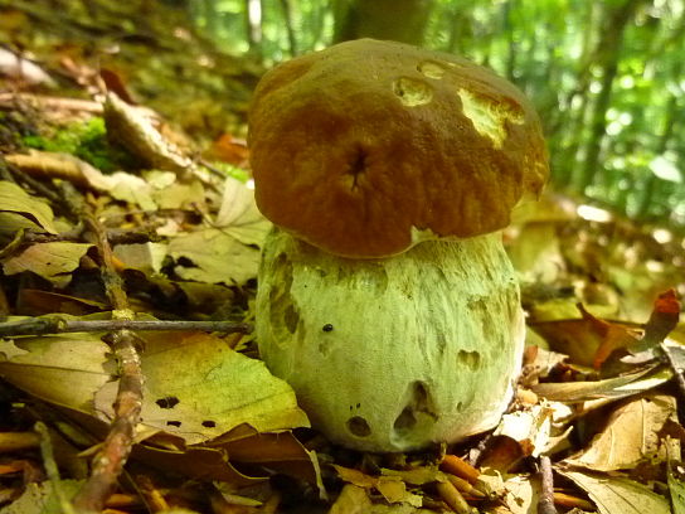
<question>The brown mushroom cap less wide than 4 cm? True or false?</question>
<answer>False</answer>
<question>For a two-finger grasp, how wide is the white mushroom stem? Measure in centimetres.</question>
<answer>Approximately 7.1 cm</answer>
<question>Can the hand, opened 13 cm, get around the mushroom @ (393,239)? True or false?</question>
<answer>True</answer>
<question>How long would the mushroom @ (393,239) be if I held it up to a ruler? Measure in centimetres.</question>
<answer>Approximately 10.6 cm</answer>
<question>depth of the white mushroom stem
Measure in centimetres.</question>
<answer>Approximately 20.3 cm</answer>
